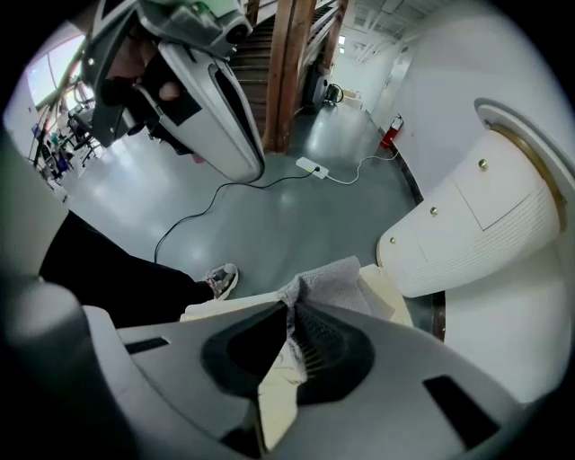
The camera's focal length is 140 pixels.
how far apart the cloth at (x=329, y=281) and the point at (x=271, y=258)
(Unit: cm) 46.6
how far is the point at (x=325, y=163) from the point at (x=224, y=187) in real life
(Unit: cm) 75.8
Camera-to-cloth at (x=329, y=281) range in cm? 12.5
Farther one, the point at (x=224, y=187) or the point at (x=325, y=163)? point at (x=325, y=163)
Please compute the straight-line distance between the point at (x=363, y=320) and the point at (x=391, y=125). (Unit: cm) 223.4
